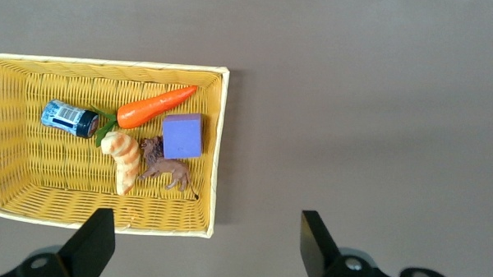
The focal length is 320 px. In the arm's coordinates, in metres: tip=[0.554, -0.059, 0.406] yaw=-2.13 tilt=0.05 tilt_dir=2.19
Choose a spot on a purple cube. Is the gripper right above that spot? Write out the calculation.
Purple cube: pixel (181, 128)
Going straight down, the gripper lands at: (228, 98)
Error right in the image ≈ -0.073 m
Error up in the image ≈ -0.038 m
Image right, in the arm's axes = (cos(yaw), sin(yaw)) = (cos(-2.13), sin(-2.13)) = (-0.531, -0.848)
Image up, in the arm's axes = (-sin(yaw), cos(yaw)) = (0.848, -0.531)
Move = error right × image right + error up × image up = -0.073 × (-0.531, -0.848) + (-0.038) × (0.848, -0.531) = (0.007, 0.082) m
Target = tip + move = (0.554, -0.059) + (0.007, 0.082) = (0.561, 0.023) m
Length of the move = √(0.007² + 0.082²) = 0.082 m
Lined up (within 0.02 m)? 0.082 ≥ 0.02, so no
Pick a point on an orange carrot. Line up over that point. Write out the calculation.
Orange carrot: pixel (134, 114)
Going straight down, the gripper lands at: (228, 98)
Error right in the image ≈ -0.156 m
Error up in the image ≈ -0.020 m
Image right, in the arm's axes = (cos(yaw), sin(yaw)) = (cos(-2.13), sin(-2.13)) = (-0.531, -0.848)
Image up, in the arm's axes = (-sin(yaw), cos(yaw)) = (0.848, -0.531)
Move = error right × image right + error up × image up = -0.156 × (-0.531, -0.848) + (-0.020) × (0.848, -0.531) = (0.066, 0.143) m
Target = tip + move = (0.554, -0.059) + (0.066, 0.143) = (0.620, 0.084) m
Length of the move = √(0.066² + 0.143²) = 0.157 m
Lined up already (within 0.02 m)? 0.157 ≥ 0.02, so no
